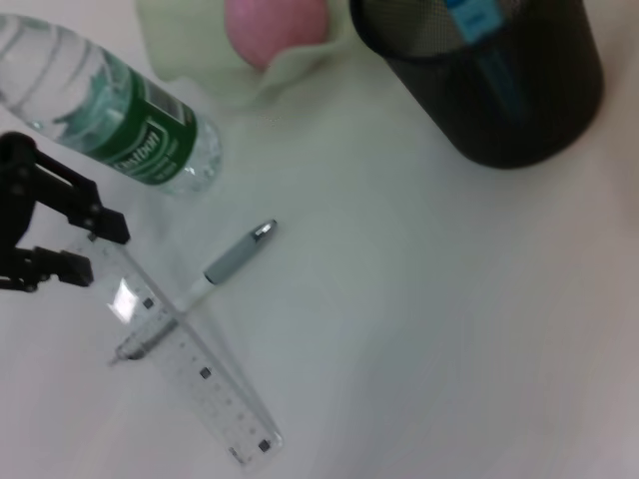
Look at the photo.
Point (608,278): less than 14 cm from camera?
No.
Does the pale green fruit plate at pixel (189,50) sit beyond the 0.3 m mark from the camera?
Yes.
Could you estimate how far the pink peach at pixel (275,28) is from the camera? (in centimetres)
Approximately 34.9 cm.
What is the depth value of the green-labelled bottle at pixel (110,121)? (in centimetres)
Its depth is about 33.8 cm.
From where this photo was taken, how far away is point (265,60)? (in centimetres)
It's roughly 36.5 cm from the lens.
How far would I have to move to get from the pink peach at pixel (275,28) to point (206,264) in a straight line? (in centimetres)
Roughly 15.1 cm in a straight line.
